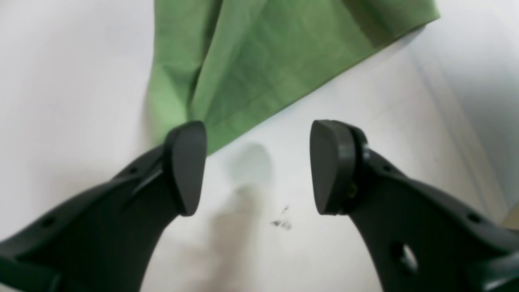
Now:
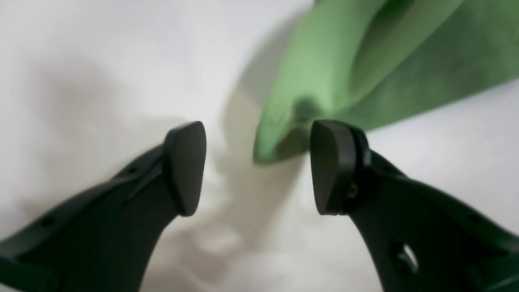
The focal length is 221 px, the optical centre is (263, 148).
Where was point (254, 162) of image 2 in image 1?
hidden
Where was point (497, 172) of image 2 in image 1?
[301, 166]
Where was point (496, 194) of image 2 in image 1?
[305, 182]
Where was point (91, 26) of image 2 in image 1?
[9, 122]
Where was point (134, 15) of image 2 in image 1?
[39, 109]
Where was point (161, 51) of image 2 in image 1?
[58, 130]
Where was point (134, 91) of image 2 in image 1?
[39, 162]
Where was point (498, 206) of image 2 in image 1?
[309, 190]
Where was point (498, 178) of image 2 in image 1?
[303, 169]
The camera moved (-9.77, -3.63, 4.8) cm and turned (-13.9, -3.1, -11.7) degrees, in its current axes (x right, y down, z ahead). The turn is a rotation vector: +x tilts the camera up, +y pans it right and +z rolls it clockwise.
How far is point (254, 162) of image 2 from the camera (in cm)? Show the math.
Same point in image 1: hidden, so can't triangulate
Estimated depth ≈ 14.3 cm
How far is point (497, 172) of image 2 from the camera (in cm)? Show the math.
Same point in image 1: (301, 166)
Lens distortion: small
Without the rotation = (301, 166) rotated by (13.9, 3.1, 11.7) degrees = (315, 121)
Shift in x = 315 - 497 = -182 px
Pixels from centre = 315 - 263 = 52 px
Depth = (focal length · move right - pixels from centre · move ahead) / shift = (221 · (-9.77) - 52 · 4.8) / (-182) = (-2159.17 - 249.6) / (-182) = -2408.77 / (-182) = 13.2 cm
